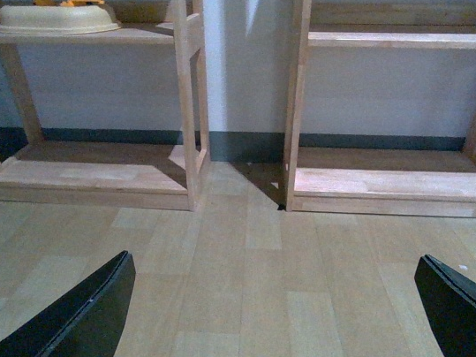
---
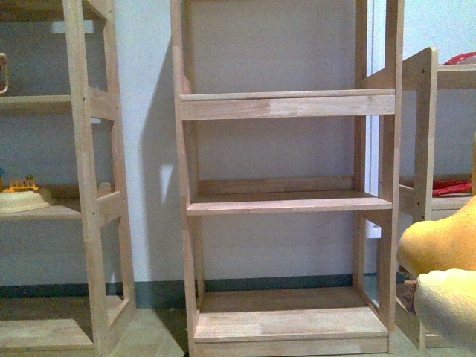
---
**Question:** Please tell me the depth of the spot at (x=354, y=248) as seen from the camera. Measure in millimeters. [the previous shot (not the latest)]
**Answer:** 862 millimetres

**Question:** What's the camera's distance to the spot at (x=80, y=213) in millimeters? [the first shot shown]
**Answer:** 978 millimetres

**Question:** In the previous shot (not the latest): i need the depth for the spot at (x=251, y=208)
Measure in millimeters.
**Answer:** 1011 millimetres

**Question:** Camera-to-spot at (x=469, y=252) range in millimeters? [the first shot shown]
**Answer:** 854 millimetres

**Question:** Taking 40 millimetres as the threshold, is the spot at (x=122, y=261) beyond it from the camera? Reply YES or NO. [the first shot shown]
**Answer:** YES

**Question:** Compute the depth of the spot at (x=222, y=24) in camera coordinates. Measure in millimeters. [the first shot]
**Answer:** 1034 millimetres

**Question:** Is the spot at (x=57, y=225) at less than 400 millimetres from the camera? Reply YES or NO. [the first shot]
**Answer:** NO

